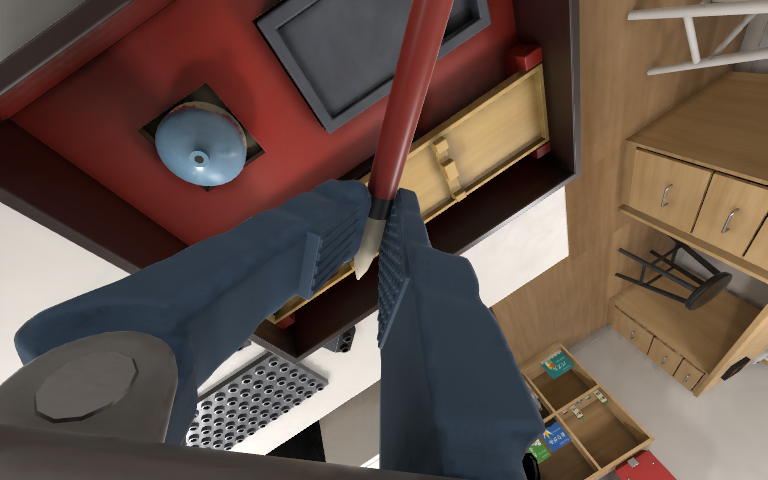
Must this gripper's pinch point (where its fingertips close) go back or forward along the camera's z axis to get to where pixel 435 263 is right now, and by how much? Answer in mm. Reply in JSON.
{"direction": "back", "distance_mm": 61}

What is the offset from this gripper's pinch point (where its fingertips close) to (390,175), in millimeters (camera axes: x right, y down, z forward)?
(2, -14, -26)

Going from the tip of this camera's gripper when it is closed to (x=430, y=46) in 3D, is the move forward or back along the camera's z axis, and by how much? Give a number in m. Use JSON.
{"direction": "back", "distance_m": 0.047}

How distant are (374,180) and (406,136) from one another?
0.022 m

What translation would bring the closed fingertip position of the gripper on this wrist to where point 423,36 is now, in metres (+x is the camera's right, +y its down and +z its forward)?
(0.012, -0.054, -0.049)

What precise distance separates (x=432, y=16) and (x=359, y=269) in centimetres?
10.4

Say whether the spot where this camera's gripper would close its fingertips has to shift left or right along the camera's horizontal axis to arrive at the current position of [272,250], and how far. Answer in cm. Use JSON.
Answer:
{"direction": "left", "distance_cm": 3.0}

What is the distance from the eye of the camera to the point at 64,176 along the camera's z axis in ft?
0.448

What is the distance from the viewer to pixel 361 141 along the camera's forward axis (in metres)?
0.189

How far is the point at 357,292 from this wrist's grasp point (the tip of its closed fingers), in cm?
10.9

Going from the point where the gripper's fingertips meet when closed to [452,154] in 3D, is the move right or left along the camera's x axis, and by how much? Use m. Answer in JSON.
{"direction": "right", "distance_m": 0.046}

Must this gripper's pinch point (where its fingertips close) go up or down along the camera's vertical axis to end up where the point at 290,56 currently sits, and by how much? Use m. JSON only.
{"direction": "up", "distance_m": 0.076}

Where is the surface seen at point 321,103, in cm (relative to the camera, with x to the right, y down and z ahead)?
(-3.3, -7.3, 15.7)

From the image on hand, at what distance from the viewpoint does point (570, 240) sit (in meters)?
1.737

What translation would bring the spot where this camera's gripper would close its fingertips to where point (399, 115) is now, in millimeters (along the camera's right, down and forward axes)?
(5, -34, -37)

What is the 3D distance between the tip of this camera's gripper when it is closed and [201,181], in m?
0.100

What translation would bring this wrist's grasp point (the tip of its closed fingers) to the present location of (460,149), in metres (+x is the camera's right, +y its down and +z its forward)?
(0.051, -0.050, 0.055)

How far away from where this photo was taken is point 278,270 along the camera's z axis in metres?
0.083

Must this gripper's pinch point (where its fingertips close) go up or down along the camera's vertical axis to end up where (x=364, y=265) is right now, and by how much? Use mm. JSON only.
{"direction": "down", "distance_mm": 24}
